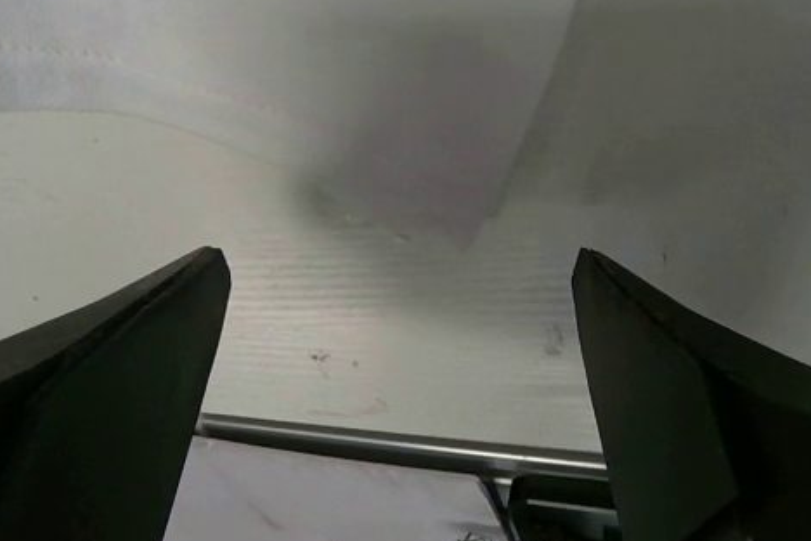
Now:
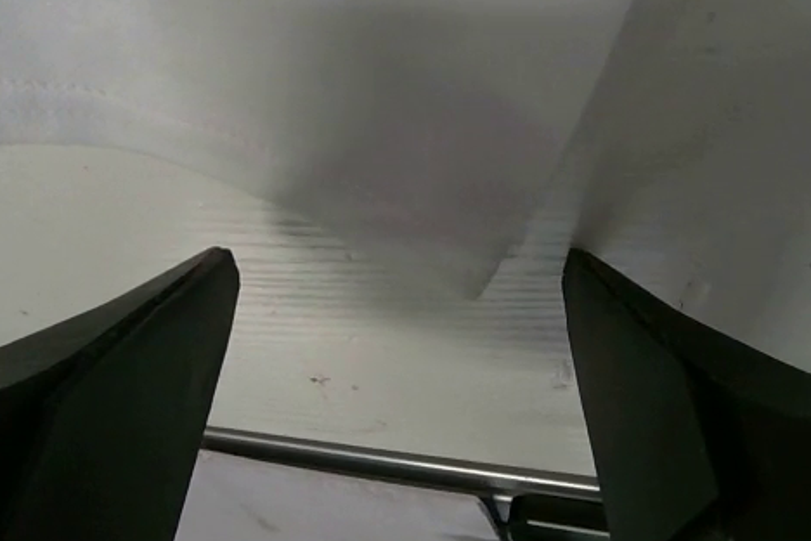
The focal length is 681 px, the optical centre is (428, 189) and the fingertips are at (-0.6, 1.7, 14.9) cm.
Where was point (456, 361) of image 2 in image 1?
[452, 330]
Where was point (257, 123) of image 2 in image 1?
[260, 86]
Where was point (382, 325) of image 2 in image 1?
[380, 295]
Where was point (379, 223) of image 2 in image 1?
[374, 183]
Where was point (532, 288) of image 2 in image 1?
[521, 246]
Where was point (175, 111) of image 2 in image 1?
[182, 76]
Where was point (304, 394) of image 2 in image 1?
[304, 373]
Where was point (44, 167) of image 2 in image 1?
[57, 137]
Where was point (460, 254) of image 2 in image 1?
[449, 207]
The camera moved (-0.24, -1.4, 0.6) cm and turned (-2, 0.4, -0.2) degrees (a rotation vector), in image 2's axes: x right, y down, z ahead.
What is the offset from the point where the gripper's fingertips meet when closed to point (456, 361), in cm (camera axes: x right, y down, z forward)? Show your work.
In image 1: (452, 330)
Lens distortion: small
Corrected for the turn = (452, 330) rotated by (2, -0.4, 0.2) degrees = (447, 305)
Shift in y = 305 - 361 = -56 px
Pixels from centre = 305 - 189 = 116 px
Depth = (focal length * move down - pixels from centre * move ahead) / shift = (681 * (-1.4) - 116 * 0.6) / (-56) = (-953.4 - 69.6) / (-56) = -1023 / (-56) = 18.3 cm
Right of the camera = (x - centre x) * depth / focal length = (456 - 428) * 18.3 / 681 = 0.8 cm
Down from the camera = (y - centre y) * depth / focal length = (361 - 189) * 18.3 / 681 = 4.6 cm
Offset = (right, down, depth) - fingertips = (0.8, 4.6, 18.3) - (-0.6, 1.7, 14.9) = (1.4, 2.9, 3.4) cm
Is that point where the fingertips would close? no
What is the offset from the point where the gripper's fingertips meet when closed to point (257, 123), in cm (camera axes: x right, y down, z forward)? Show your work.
In image 1: (260, 86)
Lens distortion: small
Corrected for the turn = (260, 86) rotated by (2, -0.4, 0.2) degrees = (254, 61)
Shift in y = 61 - 123 = -62 px
Pixels from centre = 61 - 189 = -128 px
Depth = (focal length * move down - pixels from centre * move ahead) / shift = (681 * (-1.4) - (-128) * 0.6) / (-62) = (-953.4 - (-76.8)) / (-62) = -876.6 / (-62) = 14.1 cm
Right of the camera = (x - centre x) * depth / focal length = (257 - 428) * 14.1 / 681 = -3.5 cm
Down from the camera = (y - centre y) * depth / focal length = (123 - 189) * 14.1 / 681 = -1.4 cm
Offset = (right, down, depth) - fingertips = (-3.5, -1.4, 14.1) - (-0.6, 1.7, 14.9) = (-2.9, -3.1, -0.8) cm
Is that point where the fingertips would close? no
